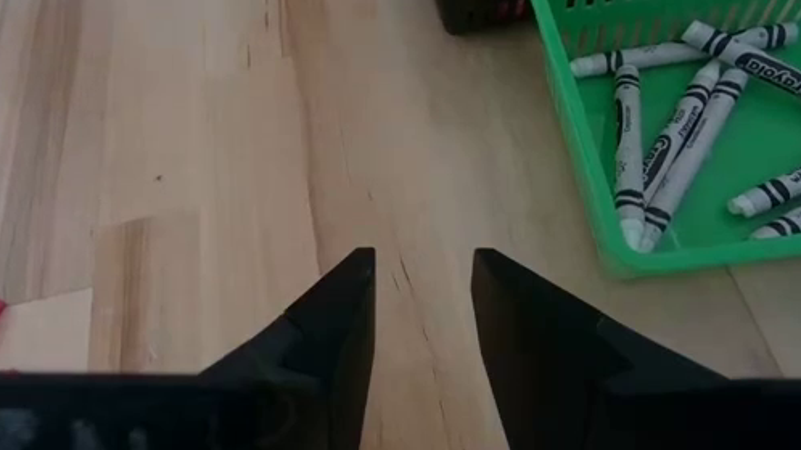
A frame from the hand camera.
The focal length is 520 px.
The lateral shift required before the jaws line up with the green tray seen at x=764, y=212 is 12.1 cm right.
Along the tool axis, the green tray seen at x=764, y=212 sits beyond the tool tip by 6.7 cm.
